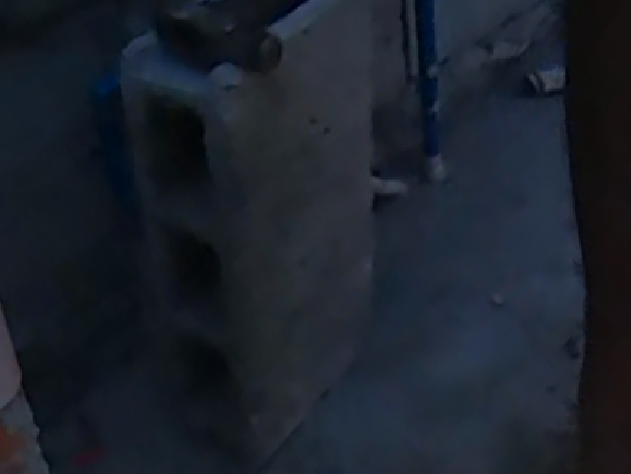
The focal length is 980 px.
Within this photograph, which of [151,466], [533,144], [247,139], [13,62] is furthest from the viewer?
[533,144]

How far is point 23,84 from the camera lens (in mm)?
780

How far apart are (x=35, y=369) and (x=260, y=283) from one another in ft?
0.84

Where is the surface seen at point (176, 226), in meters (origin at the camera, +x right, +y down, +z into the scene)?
(-0.106, -0.008, 0.748)

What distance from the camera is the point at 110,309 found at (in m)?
0.93

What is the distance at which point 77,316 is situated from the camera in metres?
0.91

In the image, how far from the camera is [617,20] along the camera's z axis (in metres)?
0.41

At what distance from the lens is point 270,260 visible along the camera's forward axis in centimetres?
77.9

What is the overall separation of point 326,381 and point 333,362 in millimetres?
22

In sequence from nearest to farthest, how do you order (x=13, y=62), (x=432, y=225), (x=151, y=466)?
(x=13, y=62) → (x=151, y=466) → (x=432, y=225)

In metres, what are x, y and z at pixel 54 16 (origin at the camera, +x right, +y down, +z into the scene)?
(-0.215, -0.181, 0.795)

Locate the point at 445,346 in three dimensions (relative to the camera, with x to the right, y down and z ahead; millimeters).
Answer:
(128, 107, 978)

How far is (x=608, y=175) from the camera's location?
415mm

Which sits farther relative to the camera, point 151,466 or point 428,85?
point 428,85

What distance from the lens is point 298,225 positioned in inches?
31.14

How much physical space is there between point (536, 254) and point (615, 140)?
2.108 feet

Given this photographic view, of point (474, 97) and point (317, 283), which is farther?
point (474, 97)

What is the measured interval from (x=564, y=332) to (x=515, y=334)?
47mm

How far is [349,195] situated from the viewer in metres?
0.84

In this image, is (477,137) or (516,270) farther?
(477,137)

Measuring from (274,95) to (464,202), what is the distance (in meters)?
0.50

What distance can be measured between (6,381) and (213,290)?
0.17 meters

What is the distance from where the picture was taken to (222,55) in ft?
2.12
